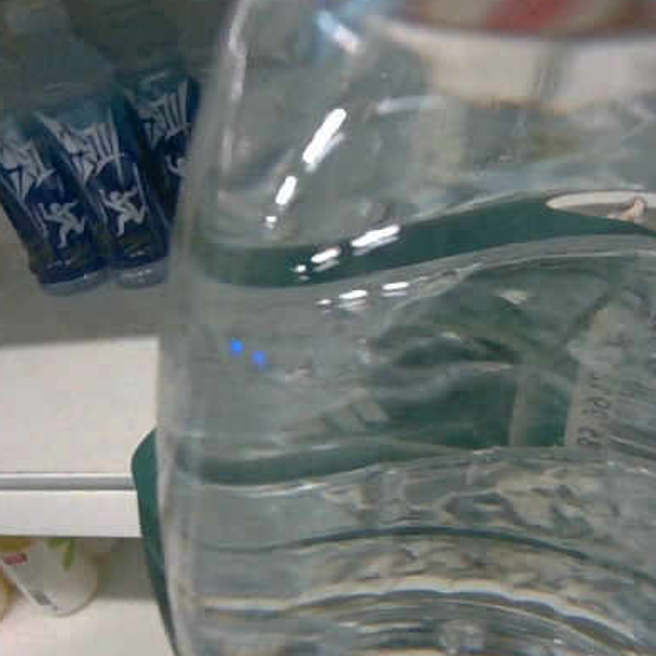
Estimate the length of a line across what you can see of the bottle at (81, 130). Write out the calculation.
Actual size: about 5.9 cm
Edge pixels: (52, 144), (128, 109)
Size in the image = sqrt((128 - 52)^2 + (144 - 109)^2) = 84 px
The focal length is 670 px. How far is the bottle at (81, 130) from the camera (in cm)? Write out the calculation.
Distance = focal length * actual size / size in the image = 670 * 5.9 / 84 = 47.1 cm
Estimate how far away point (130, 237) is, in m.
0.53
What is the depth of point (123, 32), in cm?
49.1
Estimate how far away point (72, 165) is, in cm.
49.4
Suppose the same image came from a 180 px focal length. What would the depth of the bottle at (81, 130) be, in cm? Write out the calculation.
Distance = focal length * actual size / size in the image = 180 * 5.9 / 84 = 12.6 cm
